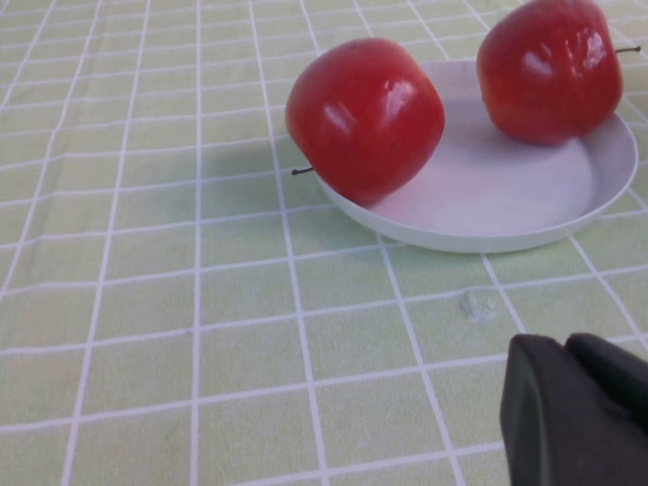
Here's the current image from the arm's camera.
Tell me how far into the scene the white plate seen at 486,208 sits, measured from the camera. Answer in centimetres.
33.7 cm
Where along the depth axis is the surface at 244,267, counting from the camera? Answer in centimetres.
31.6 cm
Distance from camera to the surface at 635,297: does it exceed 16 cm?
yes
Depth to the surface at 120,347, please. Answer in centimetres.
28.2 cm
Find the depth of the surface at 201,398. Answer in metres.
0.259 m
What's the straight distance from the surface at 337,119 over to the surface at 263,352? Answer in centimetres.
11.6 cm
